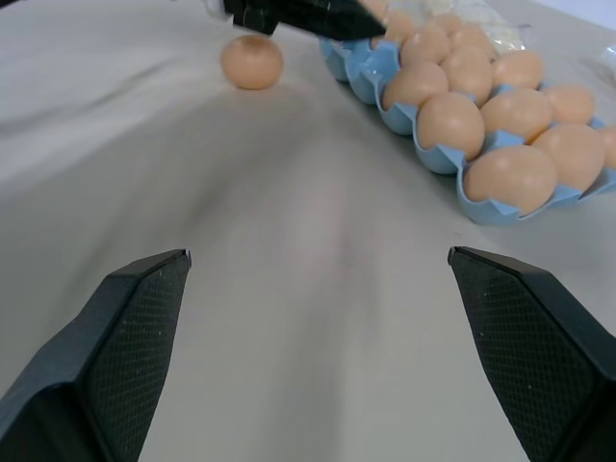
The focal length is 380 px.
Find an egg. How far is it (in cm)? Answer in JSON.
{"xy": [574, 146], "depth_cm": 21.8}
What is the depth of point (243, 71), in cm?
27.8
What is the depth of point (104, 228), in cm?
19.8
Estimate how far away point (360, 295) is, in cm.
18.8
